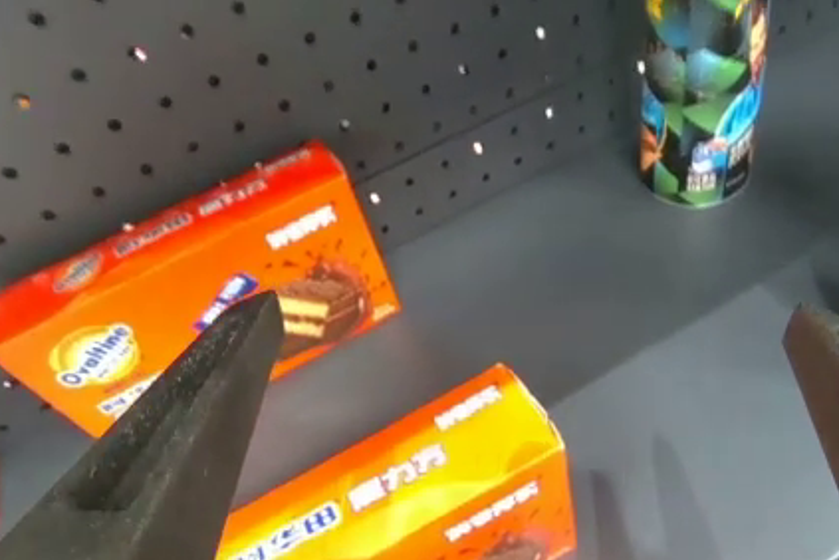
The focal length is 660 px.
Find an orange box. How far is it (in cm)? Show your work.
Pixel: (100, 318)
Opposite edges: (28, 386), (366, 223)
Apparent span = √((366 − 28)² + (386 − 223)²) = 375 px
Physical span ≈ 16.6 cm
Distance = focal length × physical span ÷ apparent span = 660 × 16.6 ÷ 375 = 29.2 cm
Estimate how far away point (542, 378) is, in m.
0.335
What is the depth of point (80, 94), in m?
0.273
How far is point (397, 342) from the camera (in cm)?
36.3
